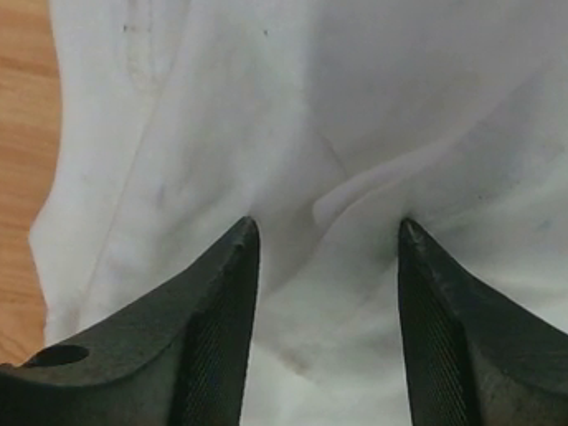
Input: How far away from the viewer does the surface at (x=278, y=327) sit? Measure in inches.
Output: 6.6 inches
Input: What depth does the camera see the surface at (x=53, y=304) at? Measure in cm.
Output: 19.3 centimetres
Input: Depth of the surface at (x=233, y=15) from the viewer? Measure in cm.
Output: 13.8 centimetres
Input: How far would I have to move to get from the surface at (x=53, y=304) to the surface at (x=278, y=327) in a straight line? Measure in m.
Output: 0.069 metres
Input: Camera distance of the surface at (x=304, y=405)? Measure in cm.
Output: 18.1 centimetres
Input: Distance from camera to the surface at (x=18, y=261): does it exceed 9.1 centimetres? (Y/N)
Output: Y
